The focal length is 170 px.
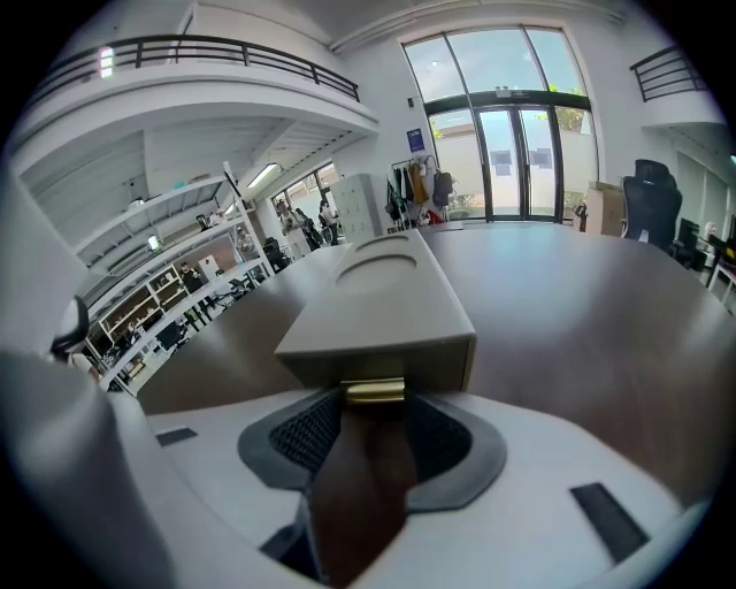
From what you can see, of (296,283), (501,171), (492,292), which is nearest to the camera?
(492,292)

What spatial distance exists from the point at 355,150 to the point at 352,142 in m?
0.210

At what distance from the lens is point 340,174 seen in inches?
151.14

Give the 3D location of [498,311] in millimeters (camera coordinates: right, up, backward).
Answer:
(136, -17, -159)

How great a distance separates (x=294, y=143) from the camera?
269.9cm

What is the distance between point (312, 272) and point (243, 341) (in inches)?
9.74

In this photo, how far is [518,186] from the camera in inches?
101.40

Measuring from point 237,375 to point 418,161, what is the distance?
13.040 ft

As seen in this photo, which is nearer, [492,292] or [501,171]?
[492,292]

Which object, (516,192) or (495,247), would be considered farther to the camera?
(516,192)

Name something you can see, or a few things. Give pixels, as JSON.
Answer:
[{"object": "box", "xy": [380, 304]}, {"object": "small brass handle", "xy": [375, 394]}]

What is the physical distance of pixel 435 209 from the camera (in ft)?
10.780

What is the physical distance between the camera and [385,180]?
138.08 inches

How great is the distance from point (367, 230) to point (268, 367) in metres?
4.199

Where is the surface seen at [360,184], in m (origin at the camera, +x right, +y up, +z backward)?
(-0.238, 2.435, -3.403)

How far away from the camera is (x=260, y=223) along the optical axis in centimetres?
546.8

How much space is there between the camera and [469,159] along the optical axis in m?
2.741

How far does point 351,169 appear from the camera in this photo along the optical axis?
3.669 metres
